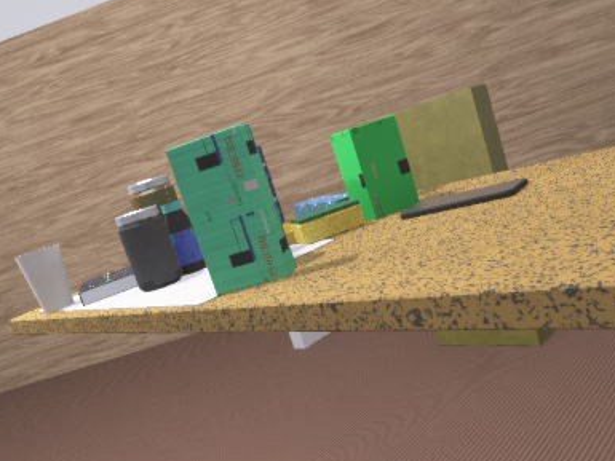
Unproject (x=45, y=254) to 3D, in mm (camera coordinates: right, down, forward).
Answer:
(-426, 39, 933)

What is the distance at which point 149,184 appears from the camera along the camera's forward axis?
898 mm

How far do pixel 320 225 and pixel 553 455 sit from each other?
1.303m

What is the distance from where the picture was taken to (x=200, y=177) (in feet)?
1.974

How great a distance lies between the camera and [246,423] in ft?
8.308

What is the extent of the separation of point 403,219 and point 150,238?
0.345 meters

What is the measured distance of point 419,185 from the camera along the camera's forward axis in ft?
8.324

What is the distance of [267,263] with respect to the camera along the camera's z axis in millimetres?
605

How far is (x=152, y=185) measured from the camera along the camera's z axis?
89.9 centimetres

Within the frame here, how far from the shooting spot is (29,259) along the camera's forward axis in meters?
0.924

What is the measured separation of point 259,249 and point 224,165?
0.094 meters

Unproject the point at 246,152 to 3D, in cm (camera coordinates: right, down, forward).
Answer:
(-6.1, -7.9, 58.6)

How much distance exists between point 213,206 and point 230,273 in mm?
73

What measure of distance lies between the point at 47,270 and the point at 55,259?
23 millimetres

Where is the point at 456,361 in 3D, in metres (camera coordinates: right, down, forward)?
(0.637, 0.563, 2.497)

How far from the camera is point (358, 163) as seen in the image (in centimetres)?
80.2

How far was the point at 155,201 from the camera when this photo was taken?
2.947 feet
